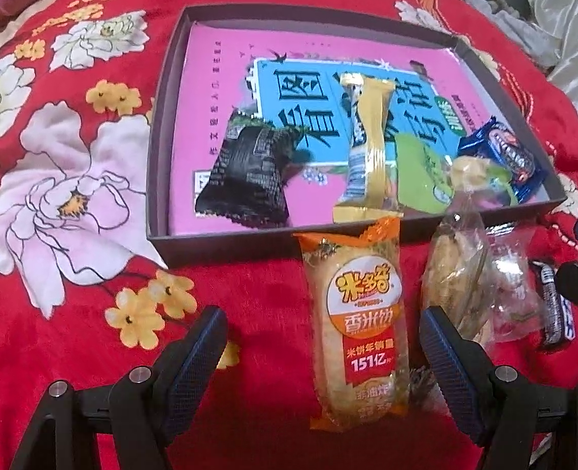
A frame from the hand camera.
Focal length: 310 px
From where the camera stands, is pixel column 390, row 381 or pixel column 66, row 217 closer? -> pixel column 390, row 381
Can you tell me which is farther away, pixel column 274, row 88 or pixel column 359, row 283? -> pixel column 274, row 88
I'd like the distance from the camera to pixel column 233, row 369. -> approx. 13cm
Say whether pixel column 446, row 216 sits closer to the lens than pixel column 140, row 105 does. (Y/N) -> Y
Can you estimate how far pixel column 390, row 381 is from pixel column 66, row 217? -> approx. 19cm
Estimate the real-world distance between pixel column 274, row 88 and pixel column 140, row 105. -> approx. 10cm
